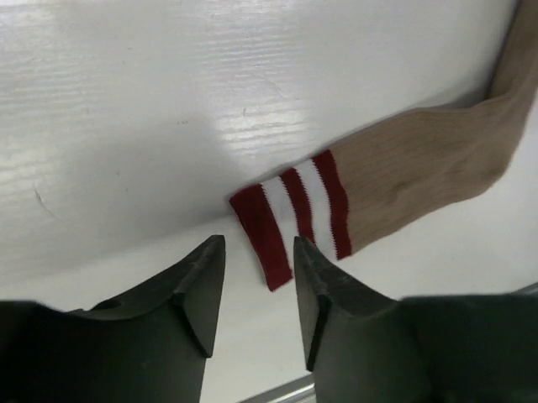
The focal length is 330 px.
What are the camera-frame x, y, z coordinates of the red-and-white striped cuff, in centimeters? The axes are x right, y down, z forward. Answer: 1.9, -0.6, 17.5
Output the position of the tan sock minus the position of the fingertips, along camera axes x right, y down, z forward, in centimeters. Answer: 9.5, -4.3, 4.0
